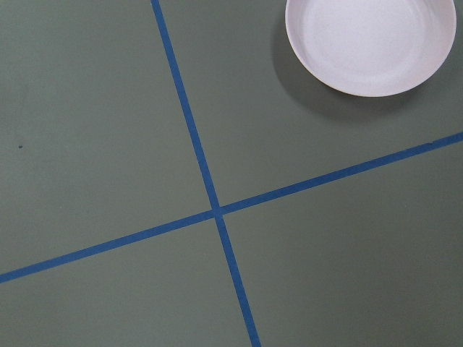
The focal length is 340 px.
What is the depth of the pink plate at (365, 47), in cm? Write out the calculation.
Physical size ≈ 18.2 cm
Opposite edges: (293, 48), (451, 48)
Size in the image = 451 - 293 = 158 px
Depth = focal length × physical size / size in the image = 340 × 18.2 / 158 = 39.2 cm
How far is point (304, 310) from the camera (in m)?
0.391
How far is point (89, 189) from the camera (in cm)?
42.0
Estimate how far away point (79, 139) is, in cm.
42.8
